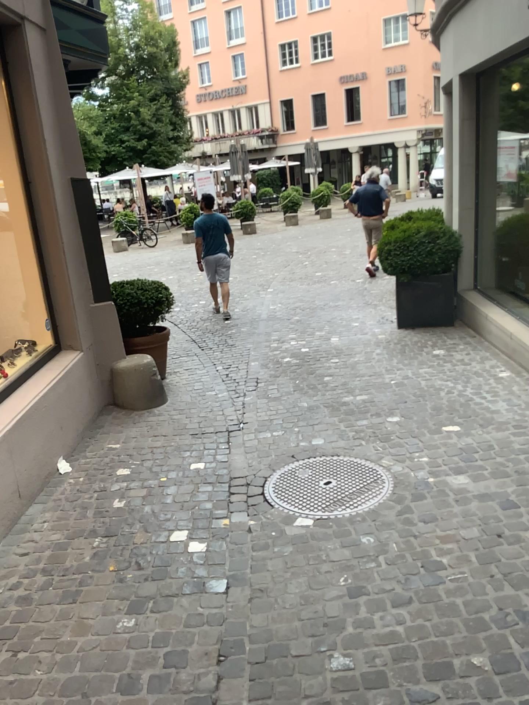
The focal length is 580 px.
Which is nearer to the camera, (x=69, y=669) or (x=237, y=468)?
(x=69, y=669)

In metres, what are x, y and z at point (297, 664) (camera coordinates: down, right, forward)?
(1.12, 0.12, 2.05)

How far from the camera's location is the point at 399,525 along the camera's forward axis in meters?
2.81

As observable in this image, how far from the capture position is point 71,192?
441cm

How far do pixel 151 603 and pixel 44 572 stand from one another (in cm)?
60

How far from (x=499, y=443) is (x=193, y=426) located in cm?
213

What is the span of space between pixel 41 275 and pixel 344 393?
99.8 inches

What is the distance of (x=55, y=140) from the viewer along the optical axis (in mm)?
4254

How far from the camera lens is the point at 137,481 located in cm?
354

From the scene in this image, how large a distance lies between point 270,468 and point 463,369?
2.12 m

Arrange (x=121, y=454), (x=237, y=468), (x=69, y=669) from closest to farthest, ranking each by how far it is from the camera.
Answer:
(x=69, y=669) → (x=237, y=468) → (x=121, y=454)

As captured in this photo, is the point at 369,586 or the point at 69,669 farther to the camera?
the point at 369,586

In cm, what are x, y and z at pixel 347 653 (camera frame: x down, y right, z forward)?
(110, 30, 208)

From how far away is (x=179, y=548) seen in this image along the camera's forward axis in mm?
2838

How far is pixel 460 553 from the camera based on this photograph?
2.53 m

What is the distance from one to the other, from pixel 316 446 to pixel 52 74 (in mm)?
3262

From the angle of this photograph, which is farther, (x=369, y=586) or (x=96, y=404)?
(x=96, y=404)

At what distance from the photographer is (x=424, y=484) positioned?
3.17m

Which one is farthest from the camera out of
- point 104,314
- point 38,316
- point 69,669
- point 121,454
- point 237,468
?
point 104,314

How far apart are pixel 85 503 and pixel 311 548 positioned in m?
1.36

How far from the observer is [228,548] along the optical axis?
2.82 meters

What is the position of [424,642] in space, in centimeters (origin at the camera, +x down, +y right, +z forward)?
(106, 57, 208)

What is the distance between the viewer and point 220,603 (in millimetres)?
2439
